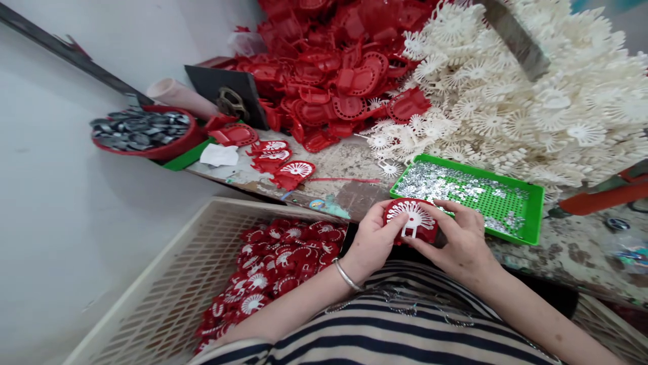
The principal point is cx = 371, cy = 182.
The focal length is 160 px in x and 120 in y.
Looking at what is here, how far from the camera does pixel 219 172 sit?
0.416m

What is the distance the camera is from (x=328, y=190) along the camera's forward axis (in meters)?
0.360

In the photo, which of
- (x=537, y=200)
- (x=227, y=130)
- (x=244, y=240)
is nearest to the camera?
(x=537, y=200)

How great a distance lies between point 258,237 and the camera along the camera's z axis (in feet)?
2.732

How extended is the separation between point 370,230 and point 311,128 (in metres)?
0.433

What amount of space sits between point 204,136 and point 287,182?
1.021 feet

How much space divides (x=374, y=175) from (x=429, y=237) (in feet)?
0.668

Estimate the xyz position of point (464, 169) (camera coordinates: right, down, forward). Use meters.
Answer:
(0.203, -0.038, 0.349)

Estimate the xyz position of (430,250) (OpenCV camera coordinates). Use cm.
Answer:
(7.9, 11.9, 21.4)

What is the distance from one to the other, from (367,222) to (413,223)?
0.069 meters

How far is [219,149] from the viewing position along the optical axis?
413 millimetres

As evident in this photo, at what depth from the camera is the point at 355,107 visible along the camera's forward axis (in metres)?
0.393

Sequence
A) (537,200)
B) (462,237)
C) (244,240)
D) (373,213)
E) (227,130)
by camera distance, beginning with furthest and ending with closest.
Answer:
1. (244,240)
2. (227,130)
3. (537,200)
4. (373,213)
5. (462,237)

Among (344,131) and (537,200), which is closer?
(537,200)

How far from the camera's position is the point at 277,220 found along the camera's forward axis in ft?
2.951

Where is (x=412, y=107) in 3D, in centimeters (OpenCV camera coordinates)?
(9.8, -23.2, 37.5)

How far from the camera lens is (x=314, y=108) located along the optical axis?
0.409 metres

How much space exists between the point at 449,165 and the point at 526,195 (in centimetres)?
16.2

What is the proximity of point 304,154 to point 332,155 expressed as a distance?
0.079 metres

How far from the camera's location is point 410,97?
36.5 cm

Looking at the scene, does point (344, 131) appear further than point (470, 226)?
Yes

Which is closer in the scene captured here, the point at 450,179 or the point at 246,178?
the point at 450,179

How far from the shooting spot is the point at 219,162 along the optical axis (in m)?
0.411
